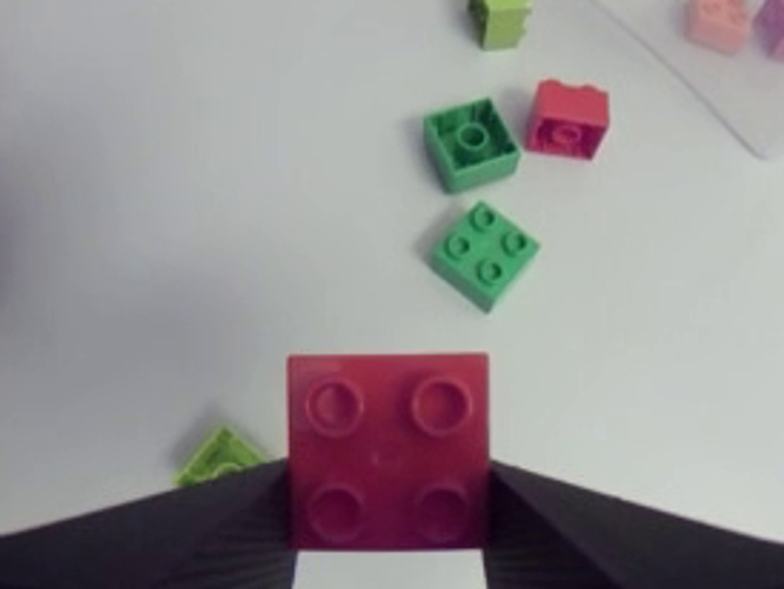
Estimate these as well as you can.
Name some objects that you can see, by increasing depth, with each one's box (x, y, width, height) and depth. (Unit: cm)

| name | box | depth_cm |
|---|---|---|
| green toy brick | [175, 426, 91, 60] | 24.1 |
| green toy brick | [432, 203, 106, 109] | 25.6 |
| pink toy brick | [526, 80, 83, 80] | 26.1 |
| green toy brick | [426, 100, 95, 92] | 27.8 |

